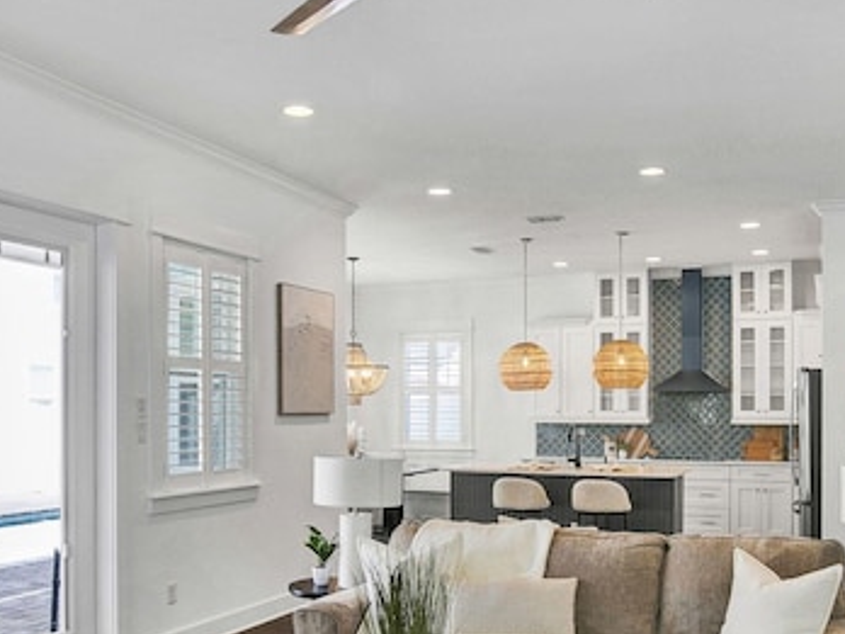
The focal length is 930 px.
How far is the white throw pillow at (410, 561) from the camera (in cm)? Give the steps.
Opposite edges: (360, 569), (458, 568)
Real size ≈ 28.5 cm
Apparent size = √((458 - 360)² + (569 - 568)²) = 98 px
Depth = focal length × real size / apparent size = 930 × 28.5 / 98 = 270.5 cm
